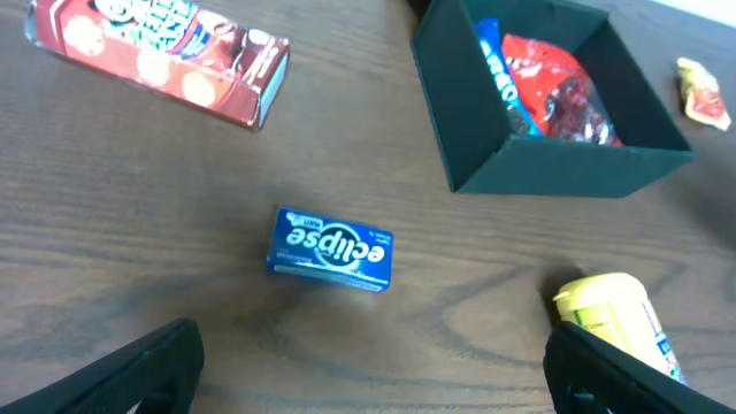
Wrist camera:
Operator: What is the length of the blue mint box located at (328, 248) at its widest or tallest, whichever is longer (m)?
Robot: about 0.075 meters
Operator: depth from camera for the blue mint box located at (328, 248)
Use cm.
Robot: about 22.8 centimeters
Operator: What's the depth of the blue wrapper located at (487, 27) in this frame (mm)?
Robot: about 364 millimeters
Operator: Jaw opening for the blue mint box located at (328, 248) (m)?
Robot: about 0.038 meters
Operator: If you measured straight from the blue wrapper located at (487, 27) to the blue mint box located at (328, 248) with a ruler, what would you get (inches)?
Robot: about 11.1 inches
